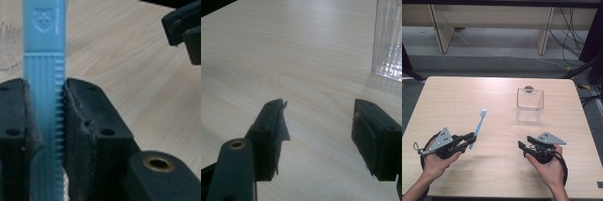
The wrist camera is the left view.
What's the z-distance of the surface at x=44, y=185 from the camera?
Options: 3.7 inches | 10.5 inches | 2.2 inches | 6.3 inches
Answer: 3.7 inches
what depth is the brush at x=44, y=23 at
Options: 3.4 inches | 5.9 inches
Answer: 3.4 inches
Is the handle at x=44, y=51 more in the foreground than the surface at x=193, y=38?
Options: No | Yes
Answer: Yes
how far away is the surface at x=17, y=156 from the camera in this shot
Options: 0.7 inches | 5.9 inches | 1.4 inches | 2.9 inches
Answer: 2.9 inches
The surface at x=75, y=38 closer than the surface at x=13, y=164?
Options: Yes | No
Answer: No
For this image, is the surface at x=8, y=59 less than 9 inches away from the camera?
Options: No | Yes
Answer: No
